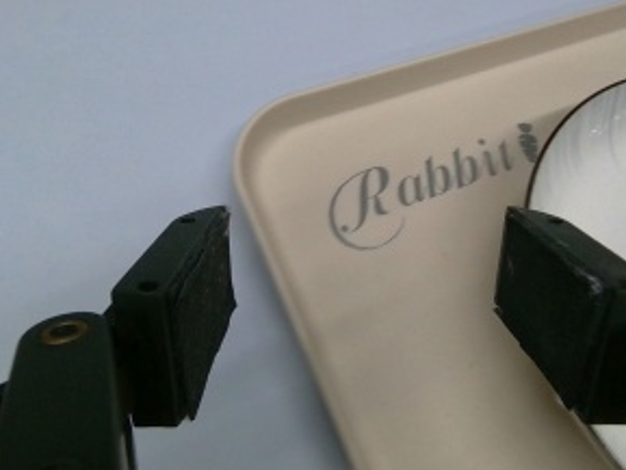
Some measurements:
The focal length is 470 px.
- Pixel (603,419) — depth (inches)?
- 3.0 inches
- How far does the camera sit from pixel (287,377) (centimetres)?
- 15.6 centimetres
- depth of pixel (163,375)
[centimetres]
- 7.4 centimetres
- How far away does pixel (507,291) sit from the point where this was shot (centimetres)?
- 9.9 centimetres
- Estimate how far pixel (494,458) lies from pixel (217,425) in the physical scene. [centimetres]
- 9.0 centimetres
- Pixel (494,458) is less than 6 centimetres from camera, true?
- no
